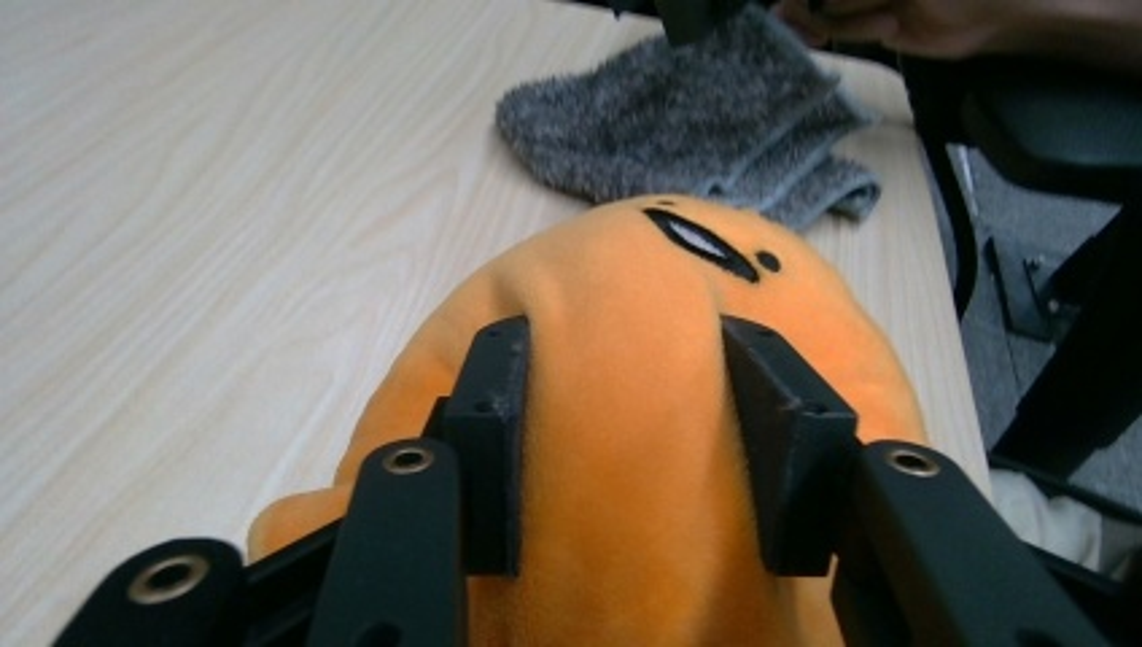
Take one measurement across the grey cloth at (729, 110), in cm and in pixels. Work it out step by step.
Physical size: about 16.4 cm
Edge pixels: (530, 83), (858, 128)
Size in pixels = sqrt((858 - 530)^2 + (128 - 83)^2) = 331 px
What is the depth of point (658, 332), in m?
0.100
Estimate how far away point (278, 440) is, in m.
0.191
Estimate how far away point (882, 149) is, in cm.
32.8
